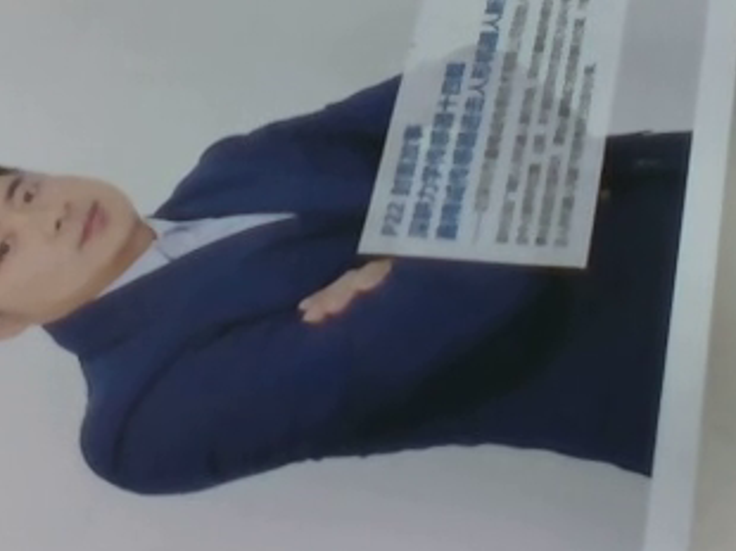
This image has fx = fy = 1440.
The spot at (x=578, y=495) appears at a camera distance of 276 mm.
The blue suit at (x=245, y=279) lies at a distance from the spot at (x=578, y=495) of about 91 mm.
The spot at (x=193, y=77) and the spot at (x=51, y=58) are 41 mm apart.
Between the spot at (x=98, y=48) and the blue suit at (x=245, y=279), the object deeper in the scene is the spot at (x=98, y=48).
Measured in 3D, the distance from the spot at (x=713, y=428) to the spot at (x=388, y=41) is 123 mm.
